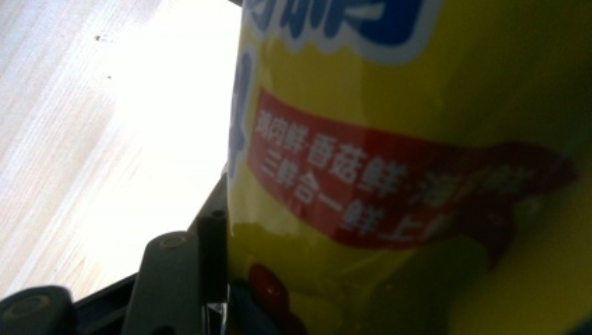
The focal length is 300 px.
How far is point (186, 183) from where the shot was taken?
324mm

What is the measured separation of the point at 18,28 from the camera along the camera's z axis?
5.30 inches

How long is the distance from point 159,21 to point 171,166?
132 millimetres

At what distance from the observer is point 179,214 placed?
34.9cm

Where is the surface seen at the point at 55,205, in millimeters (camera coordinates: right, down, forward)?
(-161, 26, 202)

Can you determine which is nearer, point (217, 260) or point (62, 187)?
point (217, 260)

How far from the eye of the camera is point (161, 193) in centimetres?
29.5

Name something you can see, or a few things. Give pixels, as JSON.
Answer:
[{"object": "bag", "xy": [419, 173]}]

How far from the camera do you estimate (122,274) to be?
31.5 cm

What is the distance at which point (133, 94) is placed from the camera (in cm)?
21.0

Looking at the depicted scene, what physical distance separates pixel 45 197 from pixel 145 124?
79 mm

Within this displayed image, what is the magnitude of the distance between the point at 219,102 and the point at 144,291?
0.829 feet

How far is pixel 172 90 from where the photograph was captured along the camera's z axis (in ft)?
0.77

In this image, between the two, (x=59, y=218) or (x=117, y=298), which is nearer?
(x=117, y=298)

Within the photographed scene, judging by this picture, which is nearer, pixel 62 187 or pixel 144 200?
pixel 62 187

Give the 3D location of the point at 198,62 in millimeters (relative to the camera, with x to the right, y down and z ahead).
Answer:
(-77, -85, 243)

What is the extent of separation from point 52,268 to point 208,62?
0.20 meters

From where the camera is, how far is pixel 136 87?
0.21m
